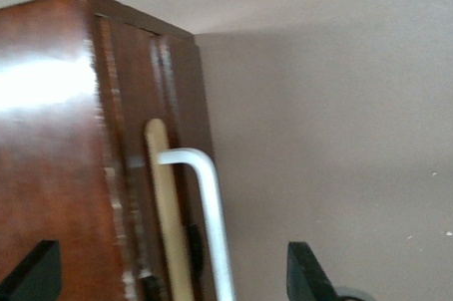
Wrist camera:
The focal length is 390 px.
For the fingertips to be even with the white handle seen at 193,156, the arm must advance 0.067 m.
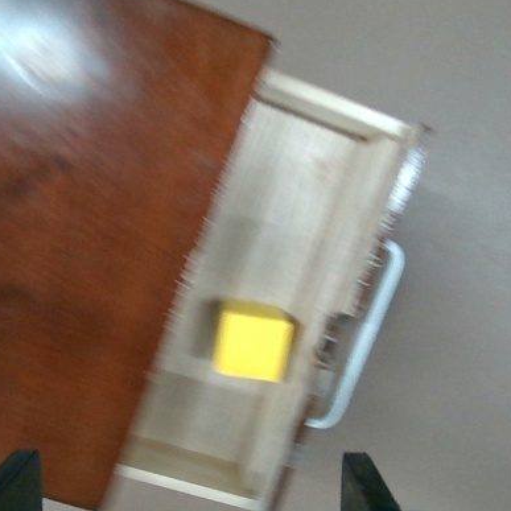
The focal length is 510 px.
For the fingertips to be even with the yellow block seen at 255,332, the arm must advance 0.228 m.
